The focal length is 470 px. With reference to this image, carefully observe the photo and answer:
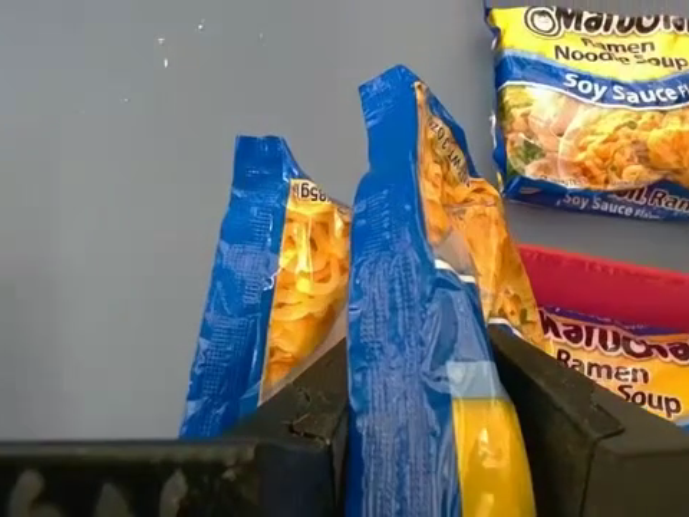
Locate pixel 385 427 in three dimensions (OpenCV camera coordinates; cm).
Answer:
(0.6, 2.4, 6.7)

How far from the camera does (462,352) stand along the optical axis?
69 mm

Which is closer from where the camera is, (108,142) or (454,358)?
(454,358)

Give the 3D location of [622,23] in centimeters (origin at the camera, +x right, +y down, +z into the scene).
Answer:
(14.1, -12.0, 22.4)

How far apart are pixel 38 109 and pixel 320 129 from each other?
0.141 metres

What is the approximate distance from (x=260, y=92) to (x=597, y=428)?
22.9cm

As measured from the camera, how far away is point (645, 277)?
15.4 cm

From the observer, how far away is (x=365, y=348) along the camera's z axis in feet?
0.240

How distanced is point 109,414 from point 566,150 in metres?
0.230

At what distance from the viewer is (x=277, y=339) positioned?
0.318ft

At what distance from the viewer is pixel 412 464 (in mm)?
63

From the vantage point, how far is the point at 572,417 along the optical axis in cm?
6.1

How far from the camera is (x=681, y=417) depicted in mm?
162

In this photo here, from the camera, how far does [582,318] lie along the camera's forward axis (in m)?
0.178

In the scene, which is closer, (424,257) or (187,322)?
(424,257)

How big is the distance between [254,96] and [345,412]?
0.211 m

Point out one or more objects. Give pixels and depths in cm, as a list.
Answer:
- blue-trimmed Maruchan packet [418,287]: 7.4 cm

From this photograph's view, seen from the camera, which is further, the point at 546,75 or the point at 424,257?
the point at 546,75
